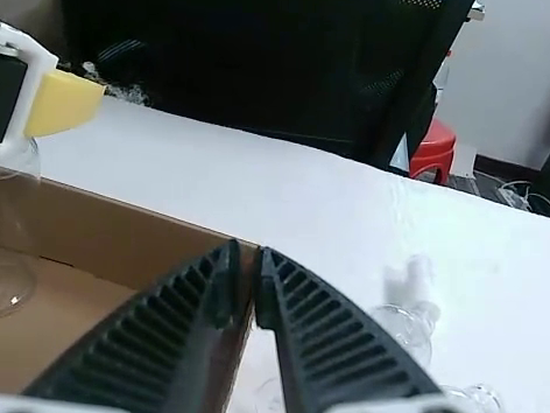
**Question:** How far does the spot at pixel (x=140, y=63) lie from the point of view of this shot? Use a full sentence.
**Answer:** From the lens, the spot at pixel (x=140, y=63) is about 0.630 m away.

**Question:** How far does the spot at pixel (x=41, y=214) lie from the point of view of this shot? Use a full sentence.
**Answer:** From the lens, the spot at pixel (x=41, y=214) is about 0.281 m away.

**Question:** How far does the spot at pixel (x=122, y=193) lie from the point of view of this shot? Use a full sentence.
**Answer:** From the lens, the spot at pixel (x=122, y=193) is about 0.372 m away.

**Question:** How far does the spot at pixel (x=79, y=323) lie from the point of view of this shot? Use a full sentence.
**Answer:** From the lens, the spot at pixel (x=79, y=323) is about 0.279 m away.

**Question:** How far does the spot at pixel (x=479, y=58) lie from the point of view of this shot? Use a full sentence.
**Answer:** From the lens, the spot at pixel (x=479, y=58) is about 1.765 m away.

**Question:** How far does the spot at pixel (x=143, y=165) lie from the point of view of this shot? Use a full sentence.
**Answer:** From the lens, the spot at pixel (x=143, y=165) is about 0.404 m away.

